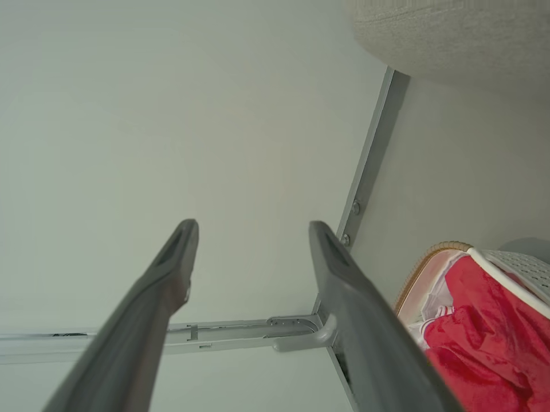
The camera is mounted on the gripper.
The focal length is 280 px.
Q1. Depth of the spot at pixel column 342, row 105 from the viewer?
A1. I'd estimate 25.5in.

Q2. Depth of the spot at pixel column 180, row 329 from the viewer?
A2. I'd estimate 32.8in.

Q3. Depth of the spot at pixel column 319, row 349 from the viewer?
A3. I'd estimate 33.1in.

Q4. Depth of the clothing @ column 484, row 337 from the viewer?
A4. I'd estimate 12.9in.

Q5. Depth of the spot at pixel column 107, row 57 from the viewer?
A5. I'd estimate 19.3in.

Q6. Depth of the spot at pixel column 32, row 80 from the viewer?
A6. I'd estimate 18.5in.

